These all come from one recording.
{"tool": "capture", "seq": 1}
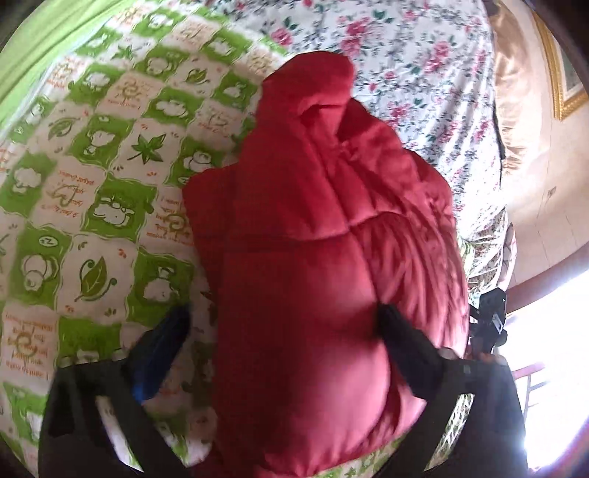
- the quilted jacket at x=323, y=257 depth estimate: 90 mm
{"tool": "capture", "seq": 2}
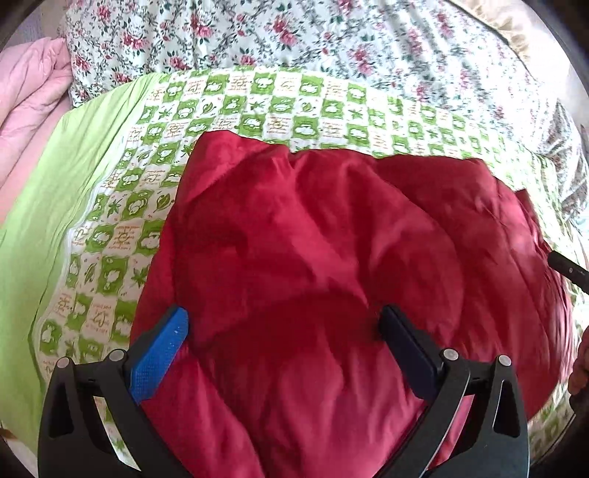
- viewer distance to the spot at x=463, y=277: 111 mm
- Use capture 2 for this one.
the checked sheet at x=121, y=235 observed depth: 215 mm
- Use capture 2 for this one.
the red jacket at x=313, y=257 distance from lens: 118 mm
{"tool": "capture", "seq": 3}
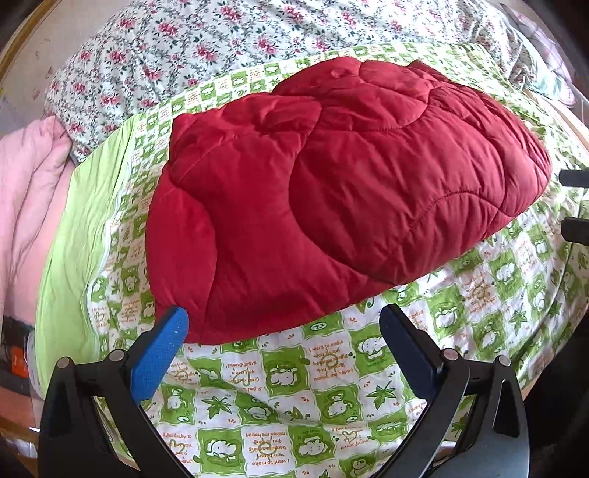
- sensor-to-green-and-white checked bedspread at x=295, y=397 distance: 168 mm
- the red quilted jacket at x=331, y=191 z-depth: 148 mm
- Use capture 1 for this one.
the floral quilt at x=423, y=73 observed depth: 202 mm
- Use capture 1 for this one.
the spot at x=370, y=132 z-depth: 151 mm
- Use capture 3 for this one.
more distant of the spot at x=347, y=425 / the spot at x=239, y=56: The spot at x=239, y=56
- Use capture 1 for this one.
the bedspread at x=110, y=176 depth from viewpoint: 112 mm
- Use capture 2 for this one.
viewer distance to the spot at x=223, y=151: 151 mm
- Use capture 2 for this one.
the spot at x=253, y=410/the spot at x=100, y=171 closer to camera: The spot at x=253, y=410
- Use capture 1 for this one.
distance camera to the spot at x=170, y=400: 92 mm
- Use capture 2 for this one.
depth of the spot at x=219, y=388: 86 mm
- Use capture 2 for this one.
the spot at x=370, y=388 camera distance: 83 mm
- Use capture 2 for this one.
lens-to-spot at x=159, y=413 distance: 77 mm
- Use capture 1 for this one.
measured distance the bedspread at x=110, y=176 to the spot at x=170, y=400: 142 mm
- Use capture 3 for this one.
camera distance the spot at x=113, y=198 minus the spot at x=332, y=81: 174 mm
